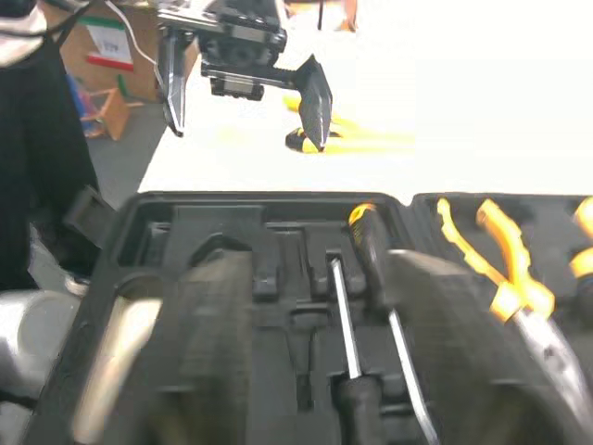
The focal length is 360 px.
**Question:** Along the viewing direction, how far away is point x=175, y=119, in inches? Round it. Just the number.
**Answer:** 7

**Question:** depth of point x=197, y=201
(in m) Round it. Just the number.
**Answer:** 0.25

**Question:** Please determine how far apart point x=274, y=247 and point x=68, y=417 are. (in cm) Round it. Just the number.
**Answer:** 13

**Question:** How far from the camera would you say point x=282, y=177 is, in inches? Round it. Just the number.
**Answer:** 12

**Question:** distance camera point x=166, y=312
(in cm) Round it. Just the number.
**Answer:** 6

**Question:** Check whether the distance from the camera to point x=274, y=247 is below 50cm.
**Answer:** yep

